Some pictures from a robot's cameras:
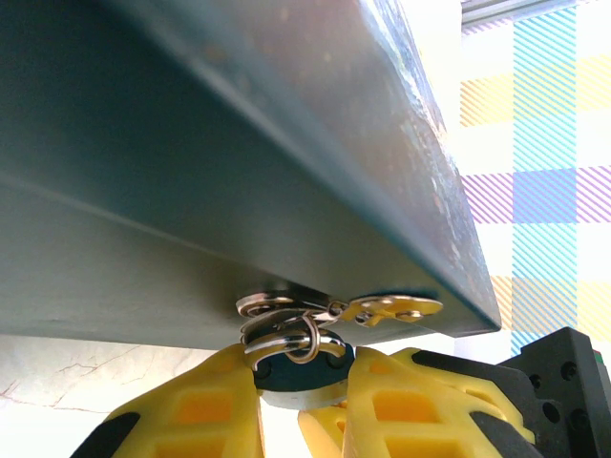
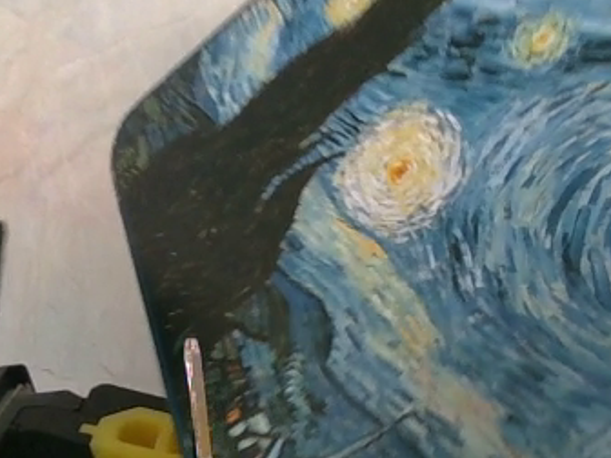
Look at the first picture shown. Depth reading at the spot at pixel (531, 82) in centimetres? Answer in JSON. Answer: {"answer_cm": 62.6}
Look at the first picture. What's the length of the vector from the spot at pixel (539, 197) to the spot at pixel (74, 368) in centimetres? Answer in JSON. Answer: {"answer_cm": 68.0}
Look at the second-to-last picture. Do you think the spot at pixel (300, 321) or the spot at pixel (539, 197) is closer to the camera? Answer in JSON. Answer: {"answer": "spot at pixel (300, 321)"}
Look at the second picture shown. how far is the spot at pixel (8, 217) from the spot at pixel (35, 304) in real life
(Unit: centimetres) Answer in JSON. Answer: {"answer_cm": 6.5}
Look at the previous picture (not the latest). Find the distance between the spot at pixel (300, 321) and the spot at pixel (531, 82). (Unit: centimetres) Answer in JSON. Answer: {"answer_cm": 72.6}
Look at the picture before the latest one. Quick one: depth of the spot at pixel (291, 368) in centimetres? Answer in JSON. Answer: {"answer_cm": 8.1}
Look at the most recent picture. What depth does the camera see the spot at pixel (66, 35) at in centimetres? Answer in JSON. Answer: {"answer_cm": 37.7}
